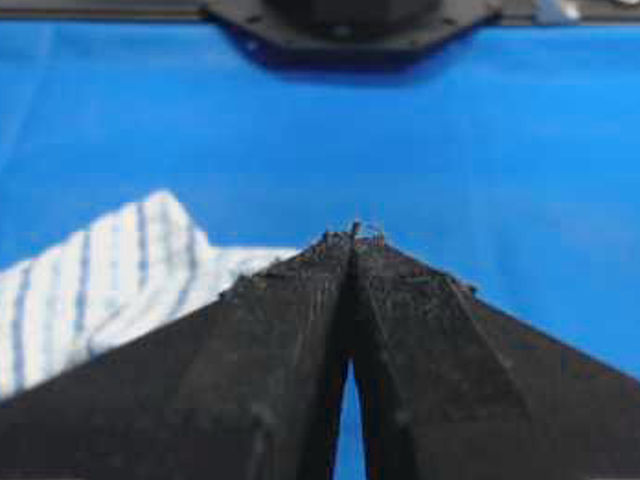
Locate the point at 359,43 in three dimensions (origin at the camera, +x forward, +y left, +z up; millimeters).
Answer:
(770, -26, 130)

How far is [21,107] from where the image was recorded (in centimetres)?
73.0

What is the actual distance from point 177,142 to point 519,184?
202 mm

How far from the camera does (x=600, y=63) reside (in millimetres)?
781

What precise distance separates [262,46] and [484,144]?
7.02 inches

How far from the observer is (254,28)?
786mm

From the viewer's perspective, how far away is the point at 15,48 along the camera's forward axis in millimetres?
791

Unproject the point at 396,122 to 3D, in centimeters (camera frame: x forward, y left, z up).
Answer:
(71.7, -4.7, 7.2)

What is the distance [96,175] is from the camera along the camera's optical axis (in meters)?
0.666

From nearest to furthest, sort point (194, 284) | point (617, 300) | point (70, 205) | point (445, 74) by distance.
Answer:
1. point (617, 300)
2. point (194, 284)
3. point (70, 205)
4. point (445, 74)

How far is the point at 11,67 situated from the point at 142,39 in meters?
0.089

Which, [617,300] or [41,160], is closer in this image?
[617,300]

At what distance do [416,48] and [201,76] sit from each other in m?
0.142

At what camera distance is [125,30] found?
2.640 ft

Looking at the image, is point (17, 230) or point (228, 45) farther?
point (228, 45)

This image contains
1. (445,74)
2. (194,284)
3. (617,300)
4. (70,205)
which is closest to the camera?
(617,300)

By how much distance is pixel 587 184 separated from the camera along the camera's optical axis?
26.01 inches

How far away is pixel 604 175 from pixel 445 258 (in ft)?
0.421

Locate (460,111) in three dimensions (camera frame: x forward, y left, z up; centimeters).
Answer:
(72.8, -8.8, 8.0)

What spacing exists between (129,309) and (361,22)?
1.100 ft

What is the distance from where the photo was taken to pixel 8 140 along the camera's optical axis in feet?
2.288

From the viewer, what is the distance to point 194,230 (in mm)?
578

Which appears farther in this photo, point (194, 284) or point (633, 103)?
point (633, 103)
